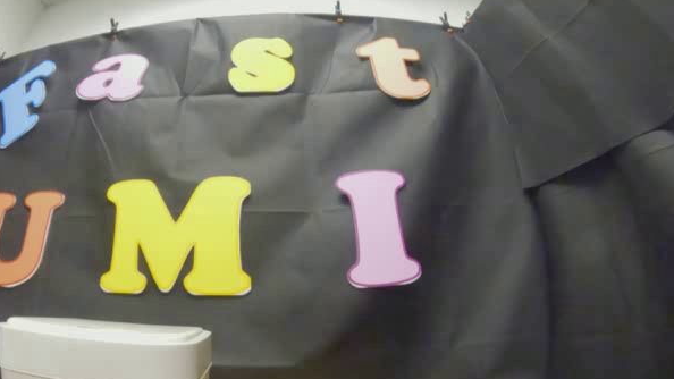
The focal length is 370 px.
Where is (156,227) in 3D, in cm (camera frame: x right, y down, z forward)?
(-40.8, 9.0, 74.2)

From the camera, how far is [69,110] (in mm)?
854

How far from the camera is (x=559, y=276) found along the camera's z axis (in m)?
0.706

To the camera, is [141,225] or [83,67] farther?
[83,67]

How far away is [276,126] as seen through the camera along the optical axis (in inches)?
36.12

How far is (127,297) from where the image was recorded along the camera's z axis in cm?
65.9

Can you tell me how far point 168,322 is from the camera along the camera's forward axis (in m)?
0.654

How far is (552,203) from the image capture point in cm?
75.4

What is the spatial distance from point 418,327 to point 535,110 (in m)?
0.658

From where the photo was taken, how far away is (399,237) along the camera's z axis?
2.583 ft

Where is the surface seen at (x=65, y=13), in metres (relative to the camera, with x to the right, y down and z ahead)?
(-1.678, -1.497, 1.663)

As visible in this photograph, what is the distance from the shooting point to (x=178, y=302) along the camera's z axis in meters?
0.677

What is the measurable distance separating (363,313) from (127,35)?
1.278 m

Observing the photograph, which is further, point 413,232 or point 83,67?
point 83,67

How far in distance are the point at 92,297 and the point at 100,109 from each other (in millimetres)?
616

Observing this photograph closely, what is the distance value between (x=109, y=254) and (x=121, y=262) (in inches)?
1.67

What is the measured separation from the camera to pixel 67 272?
64.6 centimetres

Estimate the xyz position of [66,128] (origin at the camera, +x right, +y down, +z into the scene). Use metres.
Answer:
(-0.758, -0.239, 0.823)

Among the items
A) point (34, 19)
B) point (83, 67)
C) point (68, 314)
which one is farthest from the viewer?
point (34, 19)

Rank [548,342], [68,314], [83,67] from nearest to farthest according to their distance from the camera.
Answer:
[68,314]
[548,342]
[83,67]

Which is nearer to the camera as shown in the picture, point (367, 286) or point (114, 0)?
point (367, 286)

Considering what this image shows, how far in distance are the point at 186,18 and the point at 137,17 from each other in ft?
2.414

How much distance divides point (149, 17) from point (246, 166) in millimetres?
1499
